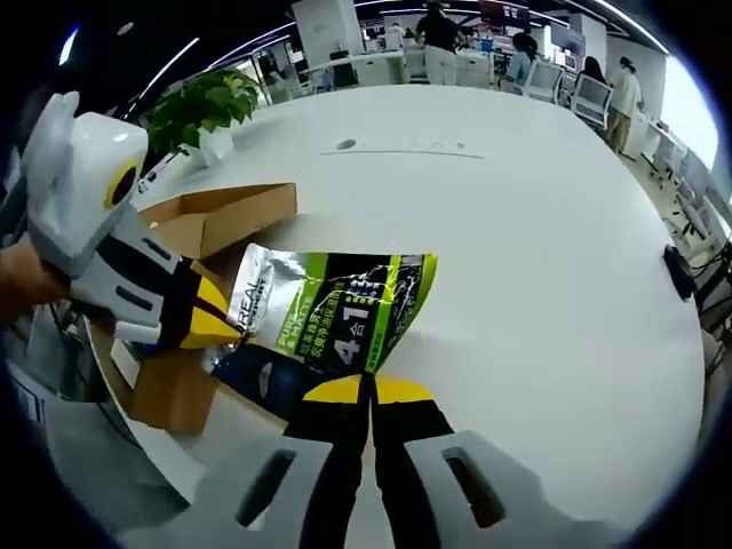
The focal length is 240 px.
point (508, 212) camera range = 25.1 cm
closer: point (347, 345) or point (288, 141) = Point (347, 345)
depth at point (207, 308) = 14.3 cm
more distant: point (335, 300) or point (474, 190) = Point (474, 190)
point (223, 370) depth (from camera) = 14.8 cm
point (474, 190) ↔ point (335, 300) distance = 24.1 cm
